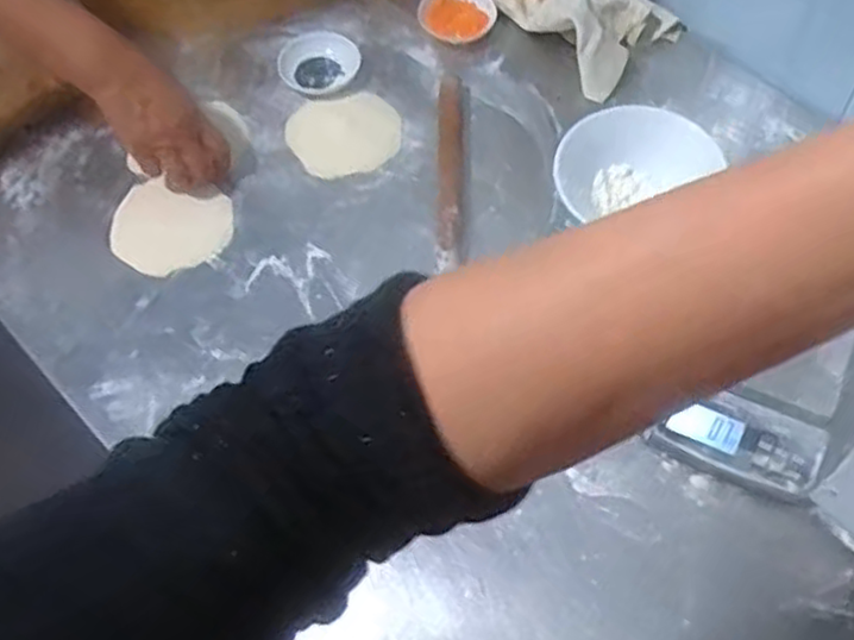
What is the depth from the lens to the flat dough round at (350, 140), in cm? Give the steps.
Opposite edges: (284, 135), (402, 135)
Actual size across the line of sight ~ 13.3 cm
Size in the image = 402 - 284 = 118 px
Focal length ~ 800 px
Depth = focal length * actual size / size in the image = 800 * 13.3 / 118 = 90.2 cm
